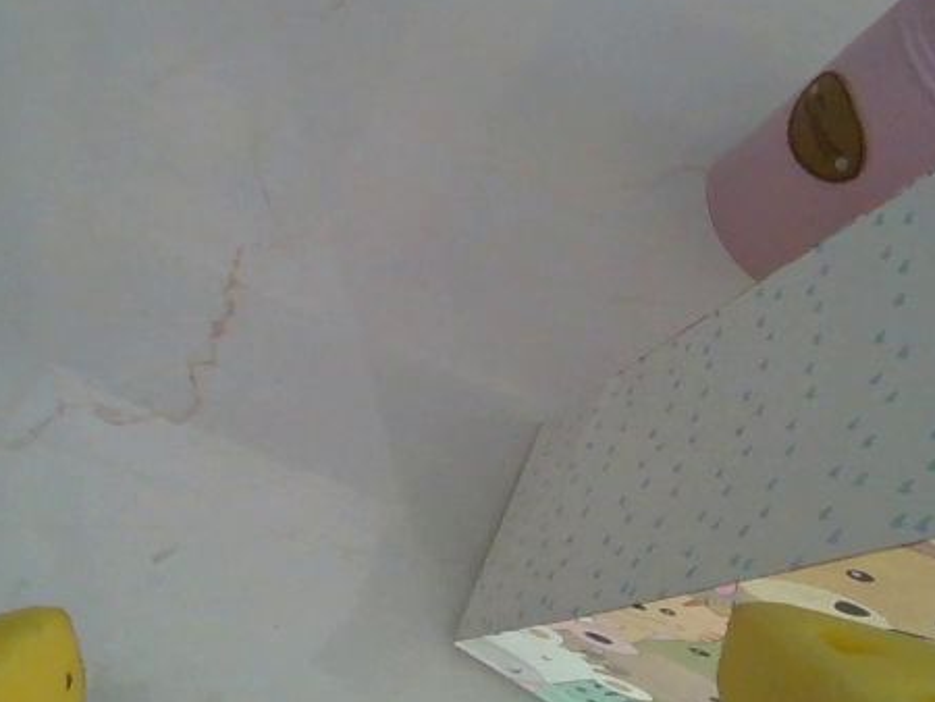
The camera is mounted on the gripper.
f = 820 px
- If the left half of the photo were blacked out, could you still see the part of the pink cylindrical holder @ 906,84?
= yes
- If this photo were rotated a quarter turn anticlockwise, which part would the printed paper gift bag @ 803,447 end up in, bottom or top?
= top
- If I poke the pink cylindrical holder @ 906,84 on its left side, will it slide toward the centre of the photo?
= no
